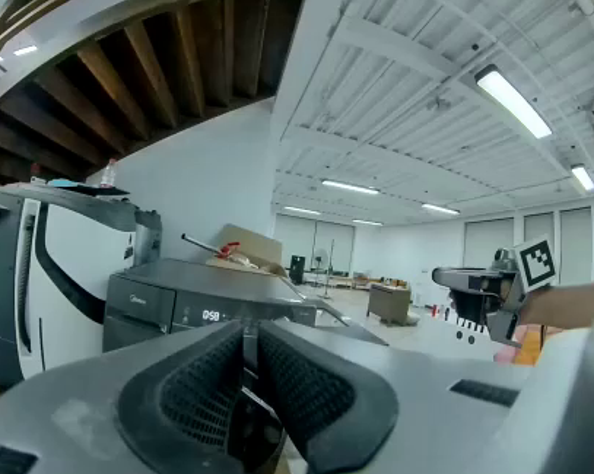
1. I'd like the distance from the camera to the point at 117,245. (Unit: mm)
684
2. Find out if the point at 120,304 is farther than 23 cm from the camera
yes
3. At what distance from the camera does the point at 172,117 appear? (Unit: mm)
1464
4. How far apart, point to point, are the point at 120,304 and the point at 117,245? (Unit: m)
0.362
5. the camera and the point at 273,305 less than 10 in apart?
no
